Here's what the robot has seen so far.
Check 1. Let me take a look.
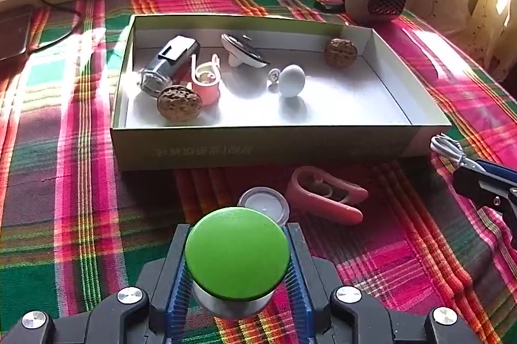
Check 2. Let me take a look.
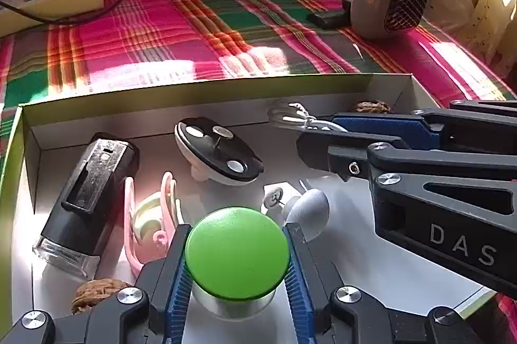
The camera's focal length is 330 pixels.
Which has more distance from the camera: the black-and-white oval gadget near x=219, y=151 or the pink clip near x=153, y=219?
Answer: The black-and-white oval gadget.
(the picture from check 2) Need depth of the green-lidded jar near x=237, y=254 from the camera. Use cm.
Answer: 9.8 cm.
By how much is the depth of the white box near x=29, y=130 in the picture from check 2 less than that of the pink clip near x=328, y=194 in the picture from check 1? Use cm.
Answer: 4.3 cm.
